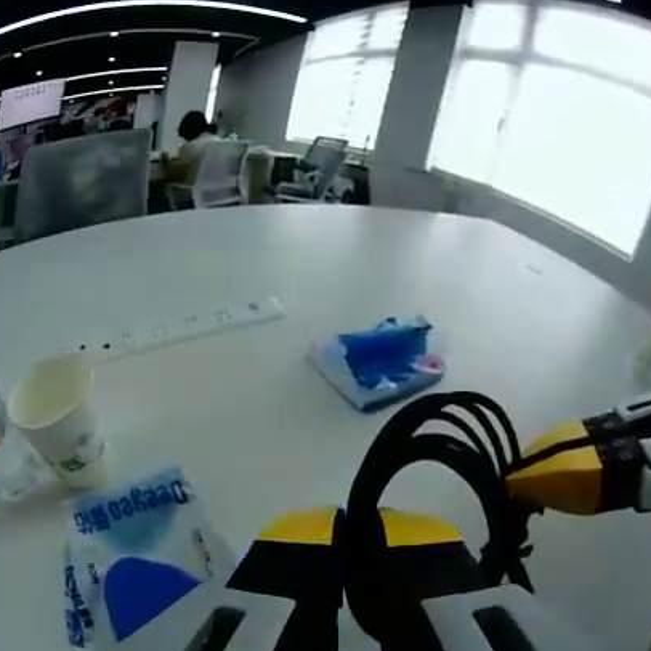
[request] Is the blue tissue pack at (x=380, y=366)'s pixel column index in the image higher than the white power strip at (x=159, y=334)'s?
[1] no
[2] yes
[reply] [2] yes
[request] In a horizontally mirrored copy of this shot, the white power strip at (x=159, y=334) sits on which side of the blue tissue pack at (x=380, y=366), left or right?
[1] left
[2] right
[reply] [2] right
